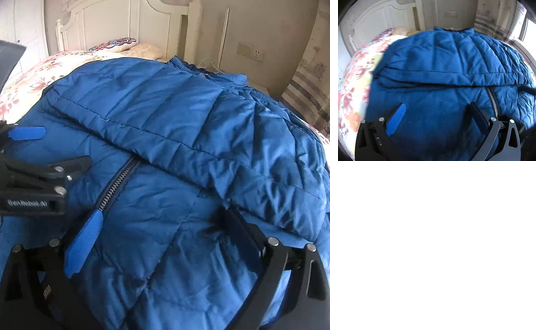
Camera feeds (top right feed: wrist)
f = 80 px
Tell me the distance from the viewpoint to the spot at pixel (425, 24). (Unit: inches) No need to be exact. 31 inches.
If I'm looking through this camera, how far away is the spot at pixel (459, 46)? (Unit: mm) 144 millimeters.
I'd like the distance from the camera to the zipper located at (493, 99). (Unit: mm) 100 millimeters.
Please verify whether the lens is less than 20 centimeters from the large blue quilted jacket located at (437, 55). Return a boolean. True
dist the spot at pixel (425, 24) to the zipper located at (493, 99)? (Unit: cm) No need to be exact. 106 centimeters.
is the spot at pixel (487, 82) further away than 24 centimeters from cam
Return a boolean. False
